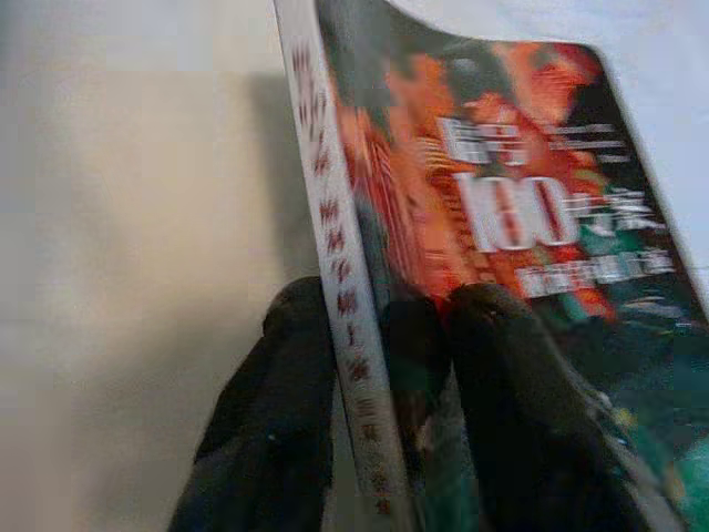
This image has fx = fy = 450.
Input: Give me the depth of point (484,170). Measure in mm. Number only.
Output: 133
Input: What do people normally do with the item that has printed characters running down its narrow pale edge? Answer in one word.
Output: Read
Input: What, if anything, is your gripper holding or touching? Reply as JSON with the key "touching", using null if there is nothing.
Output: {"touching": "book"}
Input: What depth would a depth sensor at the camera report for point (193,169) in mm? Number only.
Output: 122
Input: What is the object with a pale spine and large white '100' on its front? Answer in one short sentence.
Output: It is a book with a colourful cover.
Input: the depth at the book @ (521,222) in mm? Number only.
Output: 130
